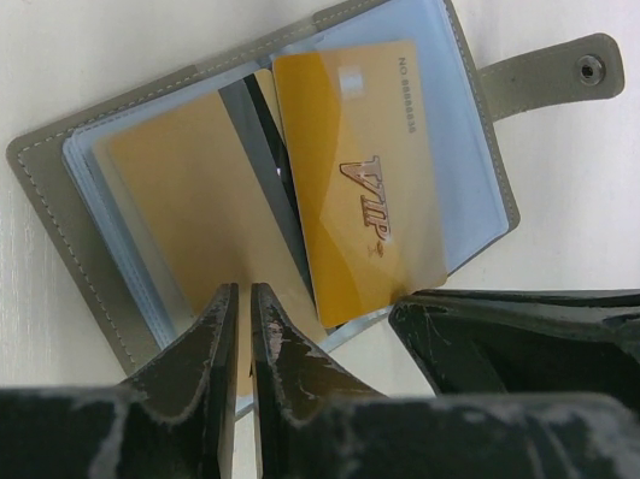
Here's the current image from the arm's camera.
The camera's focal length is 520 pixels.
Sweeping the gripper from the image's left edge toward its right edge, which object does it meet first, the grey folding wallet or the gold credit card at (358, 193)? The grey folding wallet
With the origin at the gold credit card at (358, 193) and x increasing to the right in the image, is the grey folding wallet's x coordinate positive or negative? Negative
